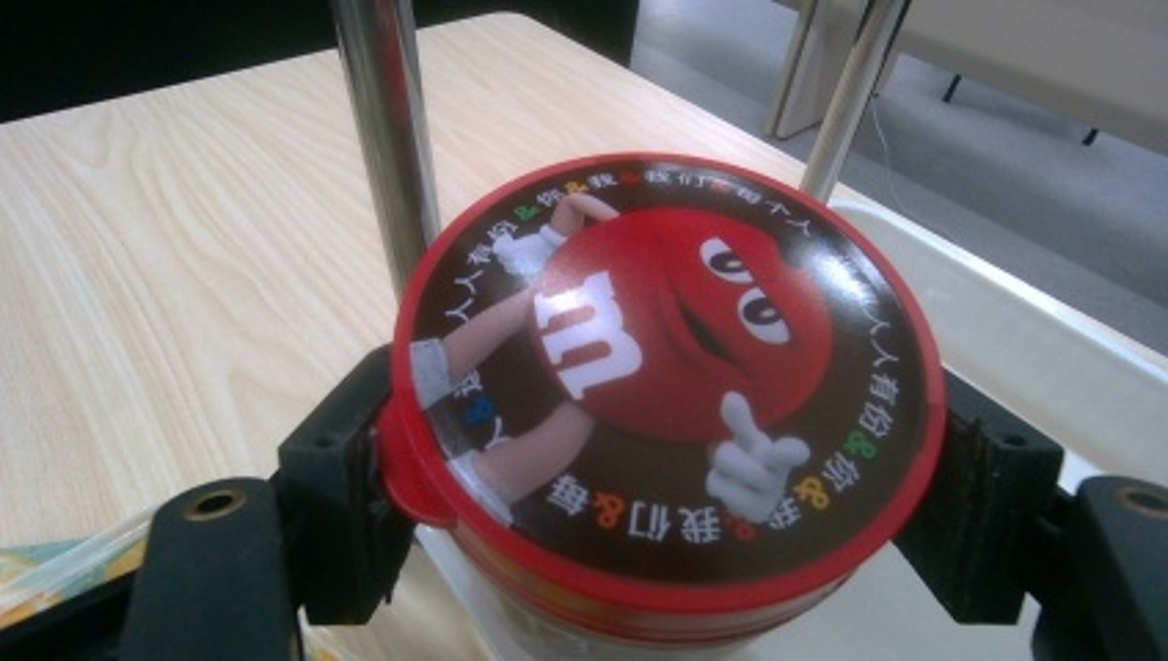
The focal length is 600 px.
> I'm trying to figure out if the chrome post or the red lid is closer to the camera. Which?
the red lid
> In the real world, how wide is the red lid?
64 mm
